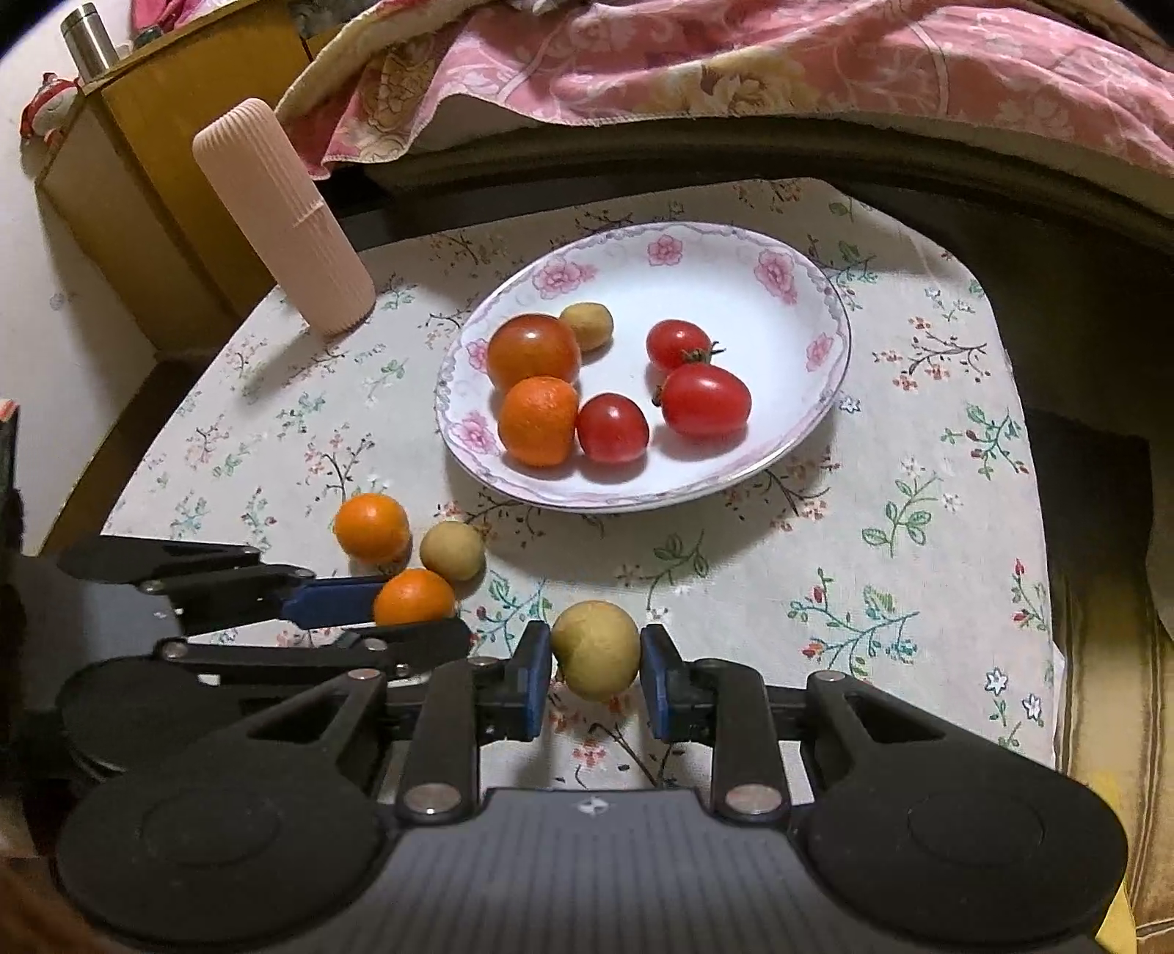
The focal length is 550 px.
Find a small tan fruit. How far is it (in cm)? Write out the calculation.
Pixel: (588, 324)
Opposite edges: (576, 303), (605, 346)
Span in pixels = √((605 − 576)² + (346 − 303)²) = 52 px
Physical span ≈ 2.5 cm
Depth = focal length × physical span / span in pixels = 550 × 2.5 / 52 = 26.4 cm
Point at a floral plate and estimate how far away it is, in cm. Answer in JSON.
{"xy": [807, 411], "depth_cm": 17.6}
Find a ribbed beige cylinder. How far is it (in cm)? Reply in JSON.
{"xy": [286, 220], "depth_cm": 26.9}
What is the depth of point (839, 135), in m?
0.222
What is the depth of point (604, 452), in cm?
20.3
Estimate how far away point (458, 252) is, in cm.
35.4
